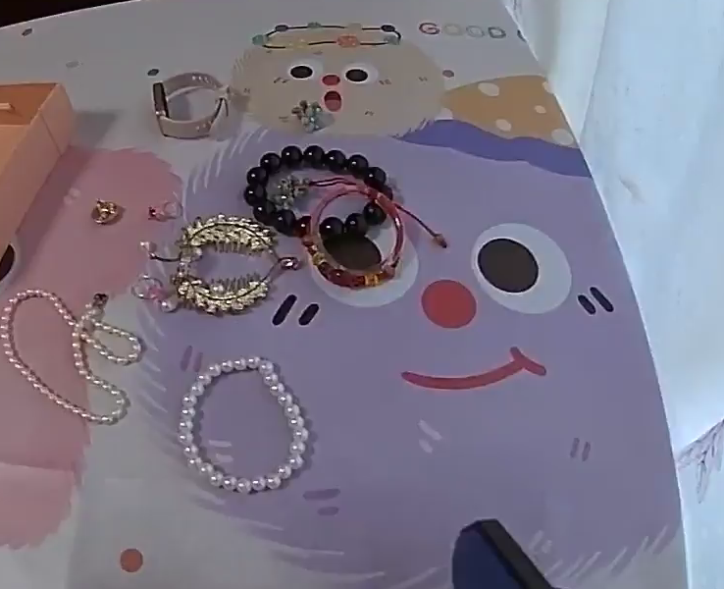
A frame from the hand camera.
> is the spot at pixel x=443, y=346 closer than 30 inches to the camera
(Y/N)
Y.
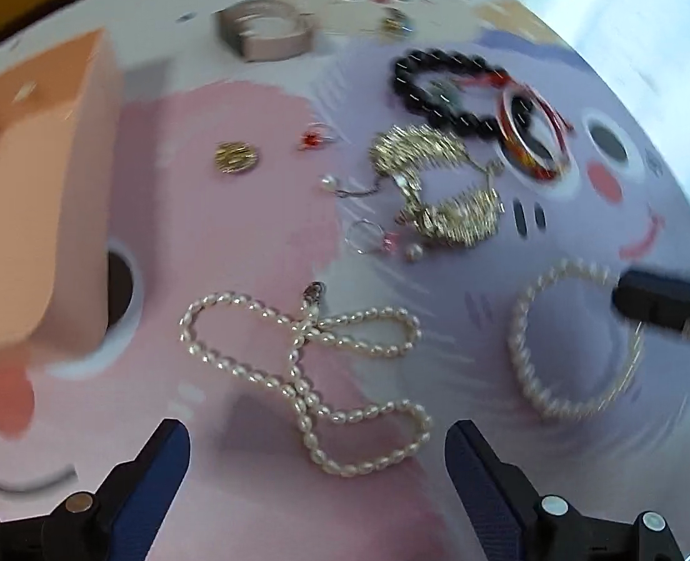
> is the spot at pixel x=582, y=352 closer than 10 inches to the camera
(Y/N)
Y.
